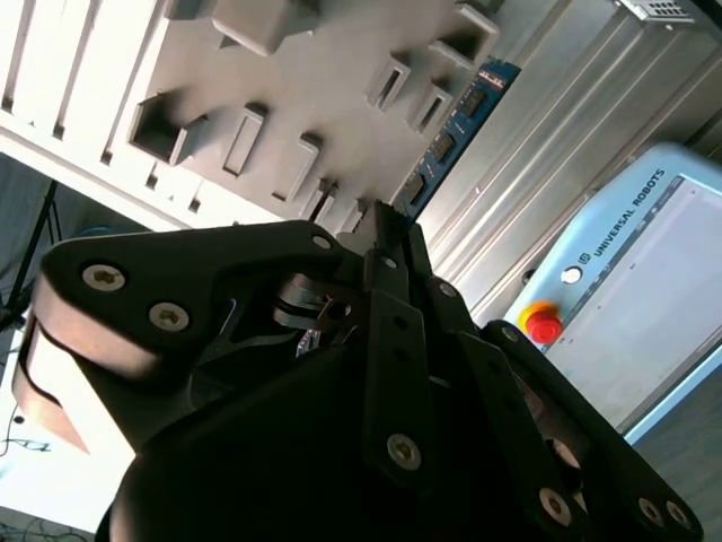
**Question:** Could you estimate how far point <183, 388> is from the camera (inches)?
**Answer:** 2.9 inches.

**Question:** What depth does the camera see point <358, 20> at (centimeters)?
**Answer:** About 31.2 centimeters from the camera.

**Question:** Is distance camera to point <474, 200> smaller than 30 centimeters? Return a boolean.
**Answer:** False

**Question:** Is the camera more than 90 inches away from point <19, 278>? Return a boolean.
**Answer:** False

